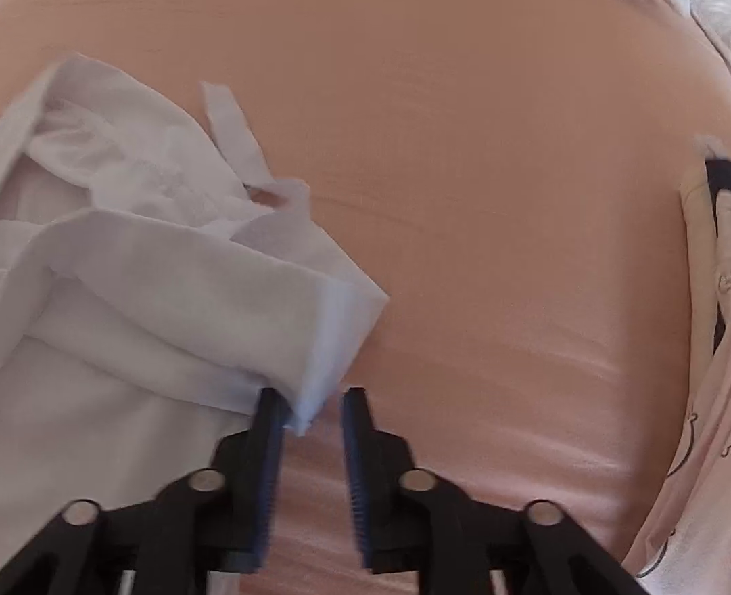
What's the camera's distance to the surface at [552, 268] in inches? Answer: Judging by eye, the surface at [552, 268] is 6.7 inches from the camera.
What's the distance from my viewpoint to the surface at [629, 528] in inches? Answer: In camera coordinates, the surface at [629, 528] has a depth of 5.3 inches.
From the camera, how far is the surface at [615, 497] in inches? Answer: From the lens, the surface at [615, 497] is about 5.5 inches away.
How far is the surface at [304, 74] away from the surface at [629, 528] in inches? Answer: The direct distance between the surface at [304, 74] and the surface at [629, 528] works out to 10.5 inches.
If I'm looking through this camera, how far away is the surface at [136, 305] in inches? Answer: The surface at [136, 305] has a depth from the camera of 4.8 inches.
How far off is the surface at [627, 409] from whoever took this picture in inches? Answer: The camera sees the surface at [627, 409] at a depth of 6.0 inches.
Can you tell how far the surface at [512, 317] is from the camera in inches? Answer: Looking through the camera, the surface at [512, 317] is about 6.3 inches away.
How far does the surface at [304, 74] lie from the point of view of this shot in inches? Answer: The surface at [304, 74] lies at roughly 7.6 inches from the camera.
